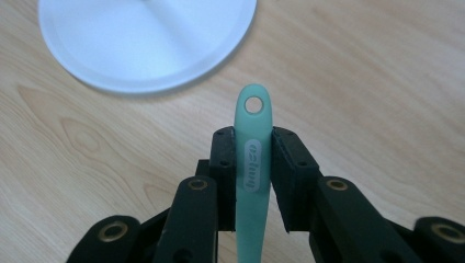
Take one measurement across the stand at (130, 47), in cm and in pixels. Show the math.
Physical span ≈ 17.0 cm
Edges: (48, 47), (235, 47)
Span in the image = 235 − 48 = 187 px
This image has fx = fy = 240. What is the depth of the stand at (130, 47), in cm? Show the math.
Distance from the camera = focal length × physical span / span in the image = 240 × 17.0 / 187 = 21.8 cm
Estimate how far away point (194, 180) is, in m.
0.072
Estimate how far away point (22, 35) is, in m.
0.230
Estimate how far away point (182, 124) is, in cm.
20.6
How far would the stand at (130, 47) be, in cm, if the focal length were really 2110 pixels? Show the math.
Distance from the camera = focal length × physical span / span in the image = 2110 × 17.0 / 187 = 191.8 cm
